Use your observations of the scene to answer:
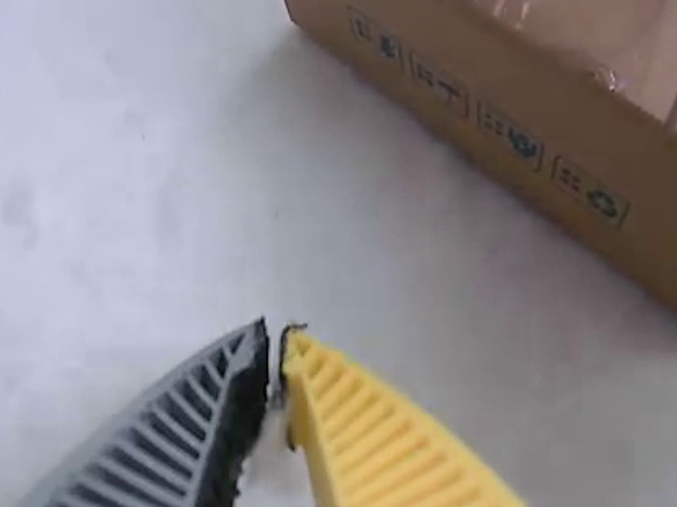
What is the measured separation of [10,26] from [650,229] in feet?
0.705

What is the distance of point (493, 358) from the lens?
0.173m

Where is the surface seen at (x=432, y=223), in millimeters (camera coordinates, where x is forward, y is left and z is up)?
(192, -24, 8)

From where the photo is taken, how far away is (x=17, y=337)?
193 millimetres

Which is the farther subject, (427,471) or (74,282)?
(74,282)

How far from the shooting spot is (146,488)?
0.093 meters

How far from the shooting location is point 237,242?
7.76 inches

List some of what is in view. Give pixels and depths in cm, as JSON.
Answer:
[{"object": "box", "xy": [533, 157], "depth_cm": 17.1}]

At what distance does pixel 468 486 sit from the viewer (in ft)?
0.319

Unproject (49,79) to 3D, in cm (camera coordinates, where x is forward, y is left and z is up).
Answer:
(23.6, 9.4, 5.6)

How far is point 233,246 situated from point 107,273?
0.035m

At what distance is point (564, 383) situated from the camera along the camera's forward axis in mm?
168

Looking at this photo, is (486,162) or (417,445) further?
(486,162)

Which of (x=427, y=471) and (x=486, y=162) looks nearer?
(x=427, y=471)

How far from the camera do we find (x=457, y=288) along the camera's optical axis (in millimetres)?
182

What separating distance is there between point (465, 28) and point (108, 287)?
11.2 centimetres

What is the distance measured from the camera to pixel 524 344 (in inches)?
6.82

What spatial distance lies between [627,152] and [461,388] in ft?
0.208
